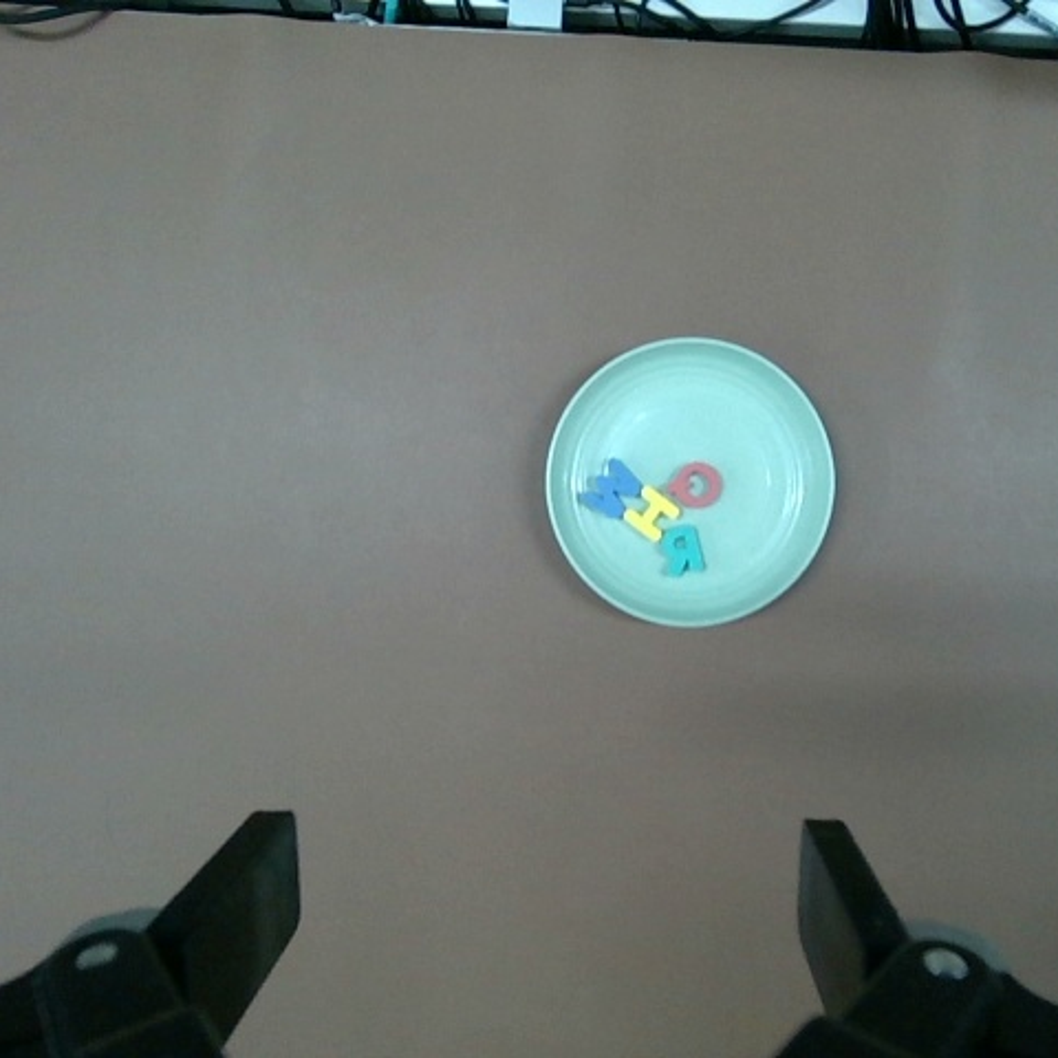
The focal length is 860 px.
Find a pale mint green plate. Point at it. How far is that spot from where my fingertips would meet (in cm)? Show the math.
Where the fingertips would meet: at (550, 861), depth ≈ 16.4 cm
Pale mint green plate: at (677, 402), depth ≈ 60.8 cm
Ahead = object depth − fingertip depth = 60.8 − 16.4 = 44.4 cm
Right of the fingertips ≈ 6.3 cm
Down from the fingertips ≈ -15.9 cm
Straight-line distance = √(ahead² + right² + down²) = √(44.4² + 6.3² + (-15.9)²) = 47.6 cm
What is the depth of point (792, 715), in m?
0.623
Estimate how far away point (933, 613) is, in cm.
62.0
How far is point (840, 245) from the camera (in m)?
0.612
